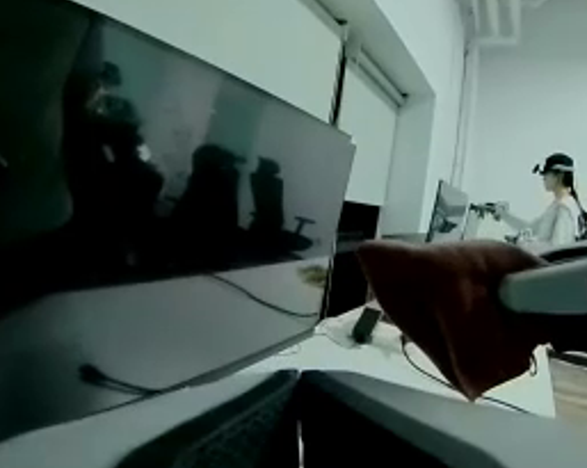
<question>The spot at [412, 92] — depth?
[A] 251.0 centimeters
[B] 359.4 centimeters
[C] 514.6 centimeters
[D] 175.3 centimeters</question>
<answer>D</answer>
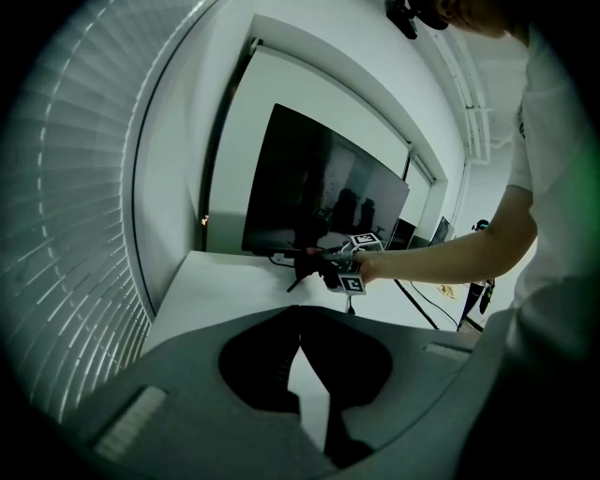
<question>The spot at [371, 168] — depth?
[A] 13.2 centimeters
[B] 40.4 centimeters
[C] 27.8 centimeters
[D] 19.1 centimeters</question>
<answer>B</answer>
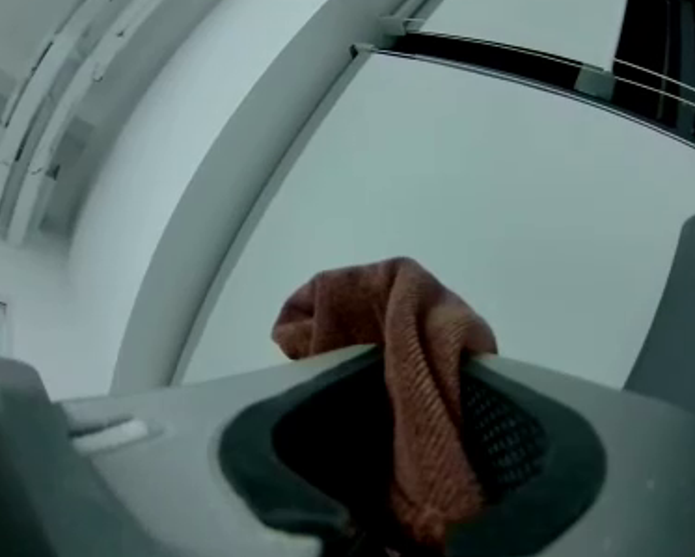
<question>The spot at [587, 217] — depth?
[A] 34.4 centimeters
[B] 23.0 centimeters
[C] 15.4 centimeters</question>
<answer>A</answer>
